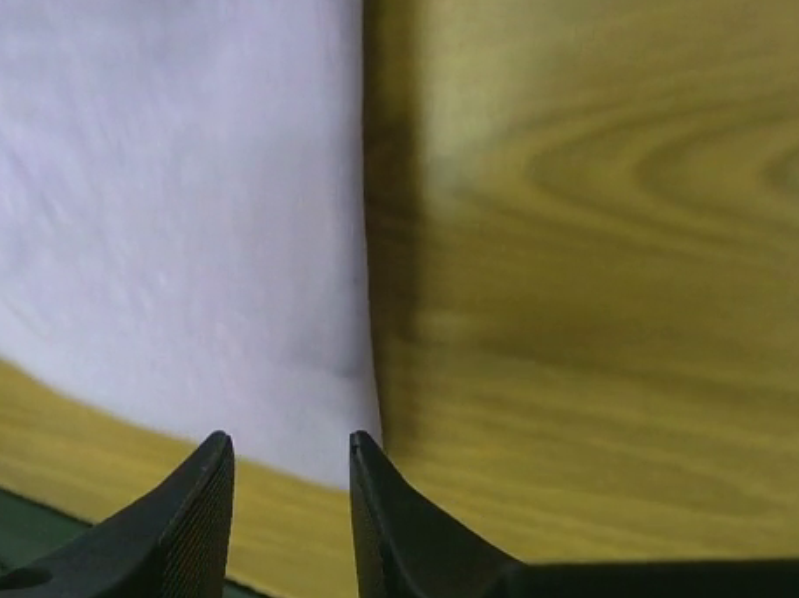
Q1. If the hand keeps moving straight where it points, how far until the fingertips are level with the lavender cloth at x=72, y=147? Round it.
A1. Approx. 7 centimeters

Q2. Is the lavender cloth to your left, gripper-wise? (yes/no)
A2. Yes

